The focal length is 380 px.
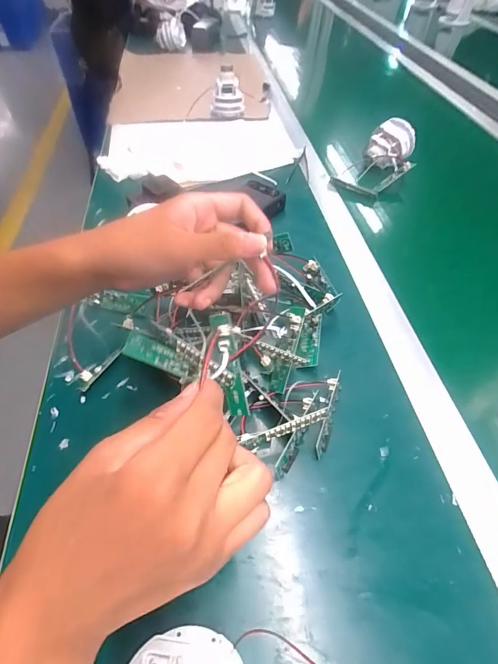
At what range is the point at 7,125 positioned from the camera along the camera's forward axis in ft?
7.248

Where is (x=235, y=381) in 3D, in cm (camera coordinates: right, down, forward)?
(-1.0, 3.9, 29.3)

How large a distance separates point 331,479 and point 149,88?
1.192m

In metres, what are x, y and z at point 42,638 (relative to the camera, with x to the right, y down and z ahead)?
(-0.084, 0.124, 0.152)

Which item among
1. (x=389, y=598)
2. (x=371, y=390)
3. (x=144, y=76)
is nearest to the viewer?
(x=389, y=598)

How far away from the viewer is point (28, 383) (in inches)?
16.22

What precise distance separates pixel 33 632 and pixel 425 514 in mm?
267

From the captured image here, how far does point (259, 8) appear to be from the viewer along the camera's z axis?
1.106 m

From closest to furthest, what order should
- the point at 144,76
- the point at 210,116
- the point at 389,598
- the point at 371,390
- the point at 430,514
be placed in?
the point at 389,598
the point at 430,514
the point at 371,390
the point at 210,116
the point at 144,76

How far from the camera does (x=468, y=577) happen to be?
0.267 m

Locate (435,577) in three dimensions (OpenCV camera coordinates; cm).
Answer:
(13.3, 17.5, 26.7)

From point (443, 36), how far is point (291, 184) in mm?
1222

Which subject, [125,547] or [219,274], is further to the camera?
[219,274]

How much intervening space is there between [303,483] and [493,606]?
0.147 m

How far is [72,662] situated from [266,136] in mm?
805

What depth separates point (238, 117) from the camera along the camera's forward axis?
724 mm

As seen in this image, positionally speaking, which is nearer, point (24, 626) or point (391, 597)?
point (24, 626)

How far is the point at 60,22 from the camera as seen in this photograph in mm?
1653

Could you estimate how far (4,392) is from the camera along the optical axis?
1.347ft

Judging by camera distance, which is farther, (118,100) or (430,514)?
(118,100)

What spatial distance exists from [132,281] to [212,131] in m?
0.598

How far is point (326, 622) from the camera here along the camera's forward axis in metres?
0.249

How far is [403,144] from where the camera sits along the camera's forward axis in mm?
619
